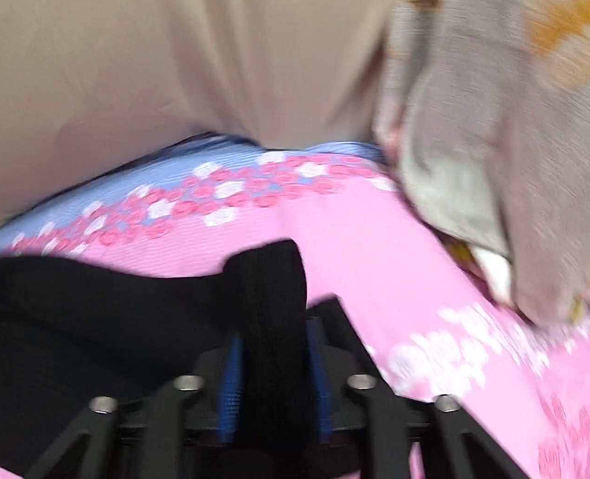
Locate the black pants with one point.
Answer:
[276,298]

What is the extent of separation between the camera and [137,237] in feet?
0.886

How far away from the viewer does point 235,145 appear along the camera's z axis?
0.396 meters

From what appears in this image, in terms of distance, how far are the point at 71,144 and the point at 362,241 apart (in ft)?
1.353

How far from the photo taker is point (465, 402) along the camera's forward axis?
123 mm

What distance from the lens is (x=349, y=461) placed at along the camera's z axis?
4.21 inches

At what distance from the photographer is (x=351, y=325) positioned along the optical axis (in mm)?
157

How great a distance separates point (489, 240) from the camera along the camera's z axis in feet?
0.710

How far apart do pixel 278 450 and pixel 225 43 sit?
38.9 cm

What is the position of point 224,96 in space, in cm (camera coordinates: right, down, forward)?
(-9.0, -19.1, 33.8)

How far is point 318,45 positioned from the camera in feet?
0.964

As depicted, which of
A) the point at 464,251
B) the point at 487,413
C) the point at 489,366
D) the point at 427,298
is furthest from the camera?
the point at 464,251

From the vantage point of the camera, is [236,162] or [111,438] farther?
[236,162]

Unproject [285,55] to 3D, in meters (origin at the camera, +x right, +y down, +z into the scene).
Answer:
(-0.008, -0.227, 0.299)

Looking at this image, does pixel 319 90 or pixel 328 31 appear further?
pixel 319 90

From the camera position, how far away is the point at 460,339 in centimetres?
15.7

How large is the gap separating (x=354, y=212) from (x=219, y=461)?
0.746 ft

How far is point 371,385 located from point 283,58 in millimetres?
351
